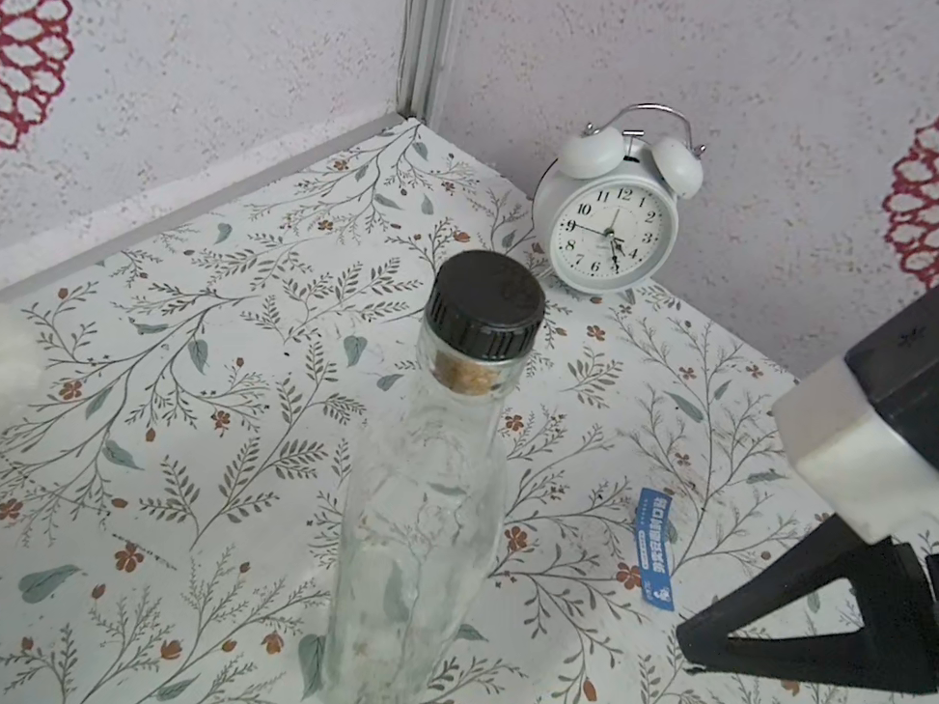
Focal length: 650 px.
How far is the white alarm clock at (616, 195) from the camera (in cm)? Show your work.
Actual size ~ 11.1 cm
Edges: (550, 165), (678, 223)
Size in pixels = sqrt((678 - 550)**2 + (223 - 165)**2) = 141 px
Depth = focal length * actual size / size in pixels = 650 * 11.1 / 141 = 51.2 cm
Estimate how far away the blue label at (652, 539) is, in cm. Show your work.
Actual size ~ 7.3 cm
Edges: (651, 488), (655, 606)
Size in pixels = sqrt((655 - 651)**2 + (606 - 488)**2) = 118 px
Depth = focal length * actual size / size in pixels = 650 * 7.3 / 118 = 40.2 cm
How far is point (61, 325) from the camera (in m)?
0.475
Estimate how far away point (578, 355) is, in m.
0.521
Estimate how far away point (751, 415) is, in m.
0.506
